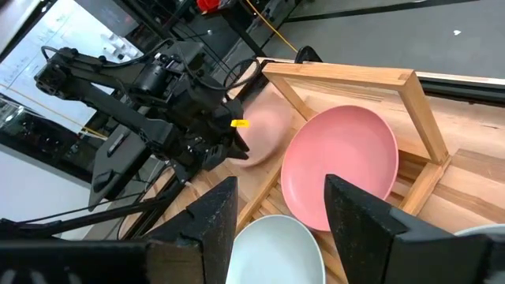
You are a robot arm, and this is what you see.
[request] For alignment with the pink plate @ column 342, row 145, is a left correction of the hand required? (Y/N)
[reply] N
[request] Still short of the pink plate @ column 342, row 145 after the jaws advance 30 inches straight ahead? (Y/N)
[reply] N
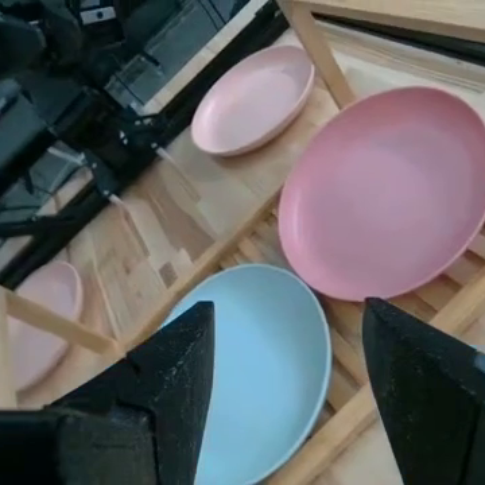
[request] For alignment with the pink plate @ column 391, row 183, is a left correction of the hand required? (Y/N)
[reply] N
[request] Still short of the pink plate @ column 391, row 183 after the jaws advance 20 inches straight ahead? (Y/N)
[reply] N
